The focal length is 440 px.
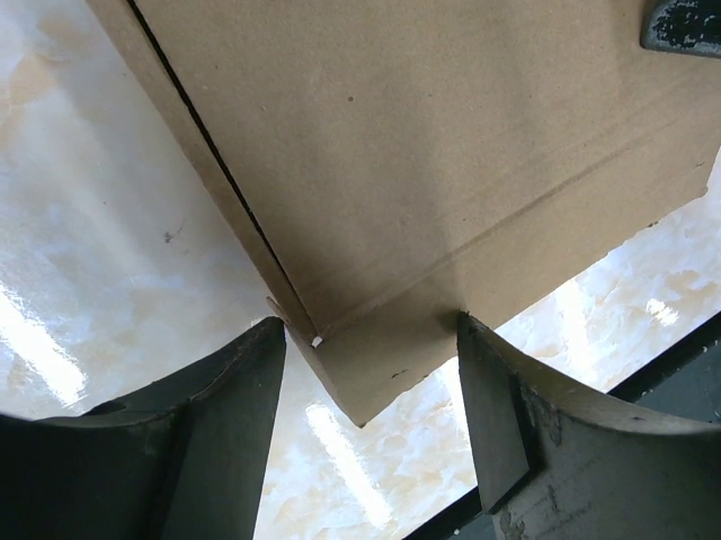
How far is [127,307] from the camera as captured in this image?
0.481ft

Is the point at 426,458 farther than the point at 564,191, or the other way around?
the point at 426,458

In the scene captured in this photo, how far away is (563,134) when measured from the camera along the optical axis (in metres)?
0.13

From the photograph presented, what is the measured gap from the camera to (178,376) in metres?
0.09

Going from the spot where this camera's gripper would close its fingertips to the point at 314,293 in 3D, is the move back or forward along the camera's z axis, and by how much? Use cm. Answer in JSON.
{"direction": "back", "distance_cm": 3.4}

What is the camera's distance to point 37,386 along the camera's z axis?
14.3cm

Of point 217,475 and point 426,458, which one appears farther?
point 426,458

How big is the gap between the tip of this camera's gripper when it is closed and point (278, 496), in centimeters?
10.1

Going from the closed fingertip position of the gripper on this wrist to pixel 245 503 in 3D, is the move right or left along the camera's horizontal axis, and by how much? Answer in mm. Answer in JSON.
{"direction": "left", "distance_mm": 30}

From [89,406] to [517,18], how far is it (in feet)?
0.59

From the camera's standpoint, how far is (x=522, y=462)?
8.4cm

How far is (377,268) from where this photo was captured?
0.396ft

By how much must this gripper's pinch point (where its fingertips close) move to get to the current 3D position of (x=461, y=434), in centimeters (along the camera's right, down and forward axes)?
(4.8, 6.6, 7.8)

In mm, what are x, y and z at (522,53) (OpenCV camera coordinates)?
(41, -57, 115)

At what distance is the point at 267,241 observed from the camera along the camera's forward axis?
0.347ft

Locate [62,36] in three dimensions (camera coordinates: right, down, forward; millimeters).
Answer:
(-83, -64, 119)

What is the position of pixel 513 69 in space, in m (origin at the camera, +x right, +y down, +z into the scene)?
(0.039, -0.053, 0.115)

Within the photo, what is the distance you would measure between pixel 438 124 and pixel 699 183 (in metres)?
0.13

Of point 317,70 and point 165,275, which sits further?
point 165,275

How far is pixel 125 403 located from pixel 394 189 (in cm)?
7.6

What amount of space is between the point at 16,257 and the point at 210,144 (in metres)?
0.08

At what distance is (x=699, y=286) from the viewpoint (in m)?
0.27

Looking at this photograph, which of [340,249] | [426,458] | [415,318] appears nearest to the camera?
[340,249]

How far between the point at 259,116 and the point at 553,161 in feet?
0.29

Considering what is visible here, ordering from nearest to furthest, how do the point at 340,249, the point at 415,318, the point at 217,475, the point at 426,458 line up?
the point at 217,475 < the point at 340,249 < the point at 415,318 < the point at 426,458

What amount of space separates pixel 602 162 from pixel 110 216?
0.16m

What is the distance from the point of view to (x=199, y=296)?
6.08 inches
